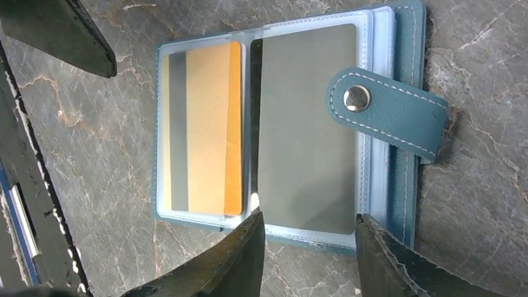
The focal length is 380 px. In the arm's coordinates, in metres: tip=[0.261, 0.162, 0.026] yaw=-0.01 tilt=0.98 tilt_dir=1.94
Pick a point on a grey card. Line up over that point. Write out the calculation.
Grey card: at (306, 176)
Spot straight below the gripper: (322, 219)
Offset right in the picture ≈ -0.007 m
Offset up in the picture ≈ 0.018 m
Picture right, in the arm's axes = (cos(yaw), sin(yaw)) = (cos(-0.01), sin(-0.01)) = (1.000, -0.010)
Picture up, in the arm's axes = (-sin(yaw), cos(yaw)) = (0.010, 1.000)
Move = offset right * picture right + offset up * picture up = -0.007 * (1.000, -0.010) + 0.018 * (0.010, 1.000) = (-0.007, 0.018) m
Target = tip + move = (0.261, 0.162) + (-0.007, 0.018) = (0.254, 0.180) m
Distance to move = sqrt((-0.007)^2 + 0.018^2) = 0.019 m
Already lined up (within 0.02 m)? 0.019 < 0.02, so yes
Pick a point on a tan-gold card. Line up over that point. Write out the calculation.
Tan-gold card: at (201, 70)
Spot straight below the gripper: (322, 219)
Offset right in the picture ≈ -0.071 m
Offset up in the picture ≈ 0.073 m
Picture right, in the arm's axes = (cos(yaw), sin(yaw)) = (cos(-0.01), sin(-0.01)) = (1.000, -0.010)
Picture up, in the arm's axes = (-sin(yaw), cos(yaw)) = (0.010, 1.000)
Move = offset right * picture right + offset up * picture up = -0.071 * (1.000, -0.010) + 0.073 * (0.010, 1.000) = (-0.070, 0.074) m
Target = tip + move = (0.261, 0.162) + (-0.070, 0.074) = (0.191, 0.236) m
Distance to move = sqrt((-0.070)^2 + 0.074^2) = 0.102 m
Already lined up (within 0.02 m)? 0.102 >= 0.02, so no
